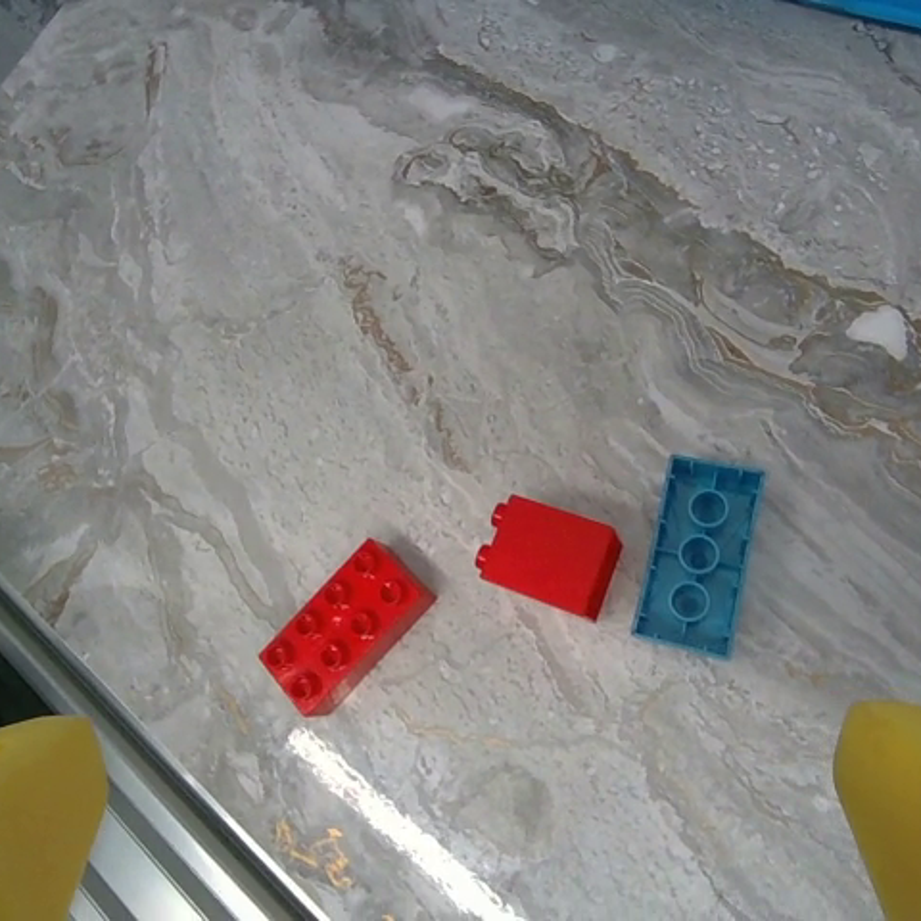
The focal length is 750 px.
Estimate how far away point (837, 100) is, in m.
0.302
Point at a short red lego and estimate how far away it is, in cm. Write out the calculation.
Position in the image: (553, 553)
Edge pixels: (532, 600), (564, 511)
Apparent span = √((564 - 532)² + (600 - 511)²) = 95 px
Real span ≈ 3.2 cm
Depth = focal length · real span / apparent span = 750 · 3.2 / 95 = 25.3 cm
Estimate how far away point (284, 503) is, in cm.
32.6
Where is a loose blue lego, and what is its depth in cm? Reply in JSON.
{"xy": [699, 553], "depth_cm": 25.0}
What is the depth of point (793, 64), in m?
0.312
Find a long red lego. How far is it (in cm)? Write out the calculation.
Position in the image: (348, 626)
Edge pixels: (285, 693), (405, 566)
Apparent span = √((405 - 285)² + (693 - 566)²) = 175 px
Real span ≈ 6.4 cm
Depth = focal length · real span / apparent span = 750 · 6.4 / 175 = 27.4 cm
